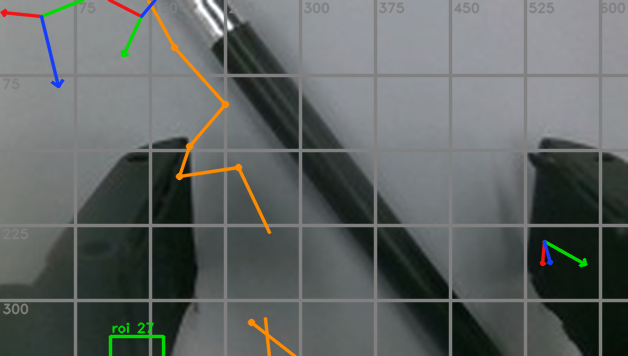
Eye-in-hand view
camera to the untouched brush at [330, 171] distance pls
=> About 103 mm.
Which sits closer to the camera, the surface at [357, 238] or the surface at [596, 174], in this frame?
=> The surface at [596, 174].
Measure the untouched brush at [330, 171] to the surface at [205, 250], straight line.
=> About 24 mm.
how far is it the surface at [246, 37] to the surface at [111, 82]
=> About 24 mm.
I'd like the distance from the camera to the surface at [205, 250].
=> About 107 mm.
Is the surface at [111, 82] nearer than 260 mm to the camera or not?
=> Yes.
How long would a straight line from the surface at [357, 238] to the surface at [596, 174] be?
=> About 39 mm.
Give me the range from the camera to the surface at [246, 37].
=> About 104 mm.
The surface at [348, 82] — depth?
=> About 107 mm.
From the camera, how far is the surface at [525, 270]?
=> About 107 mm.
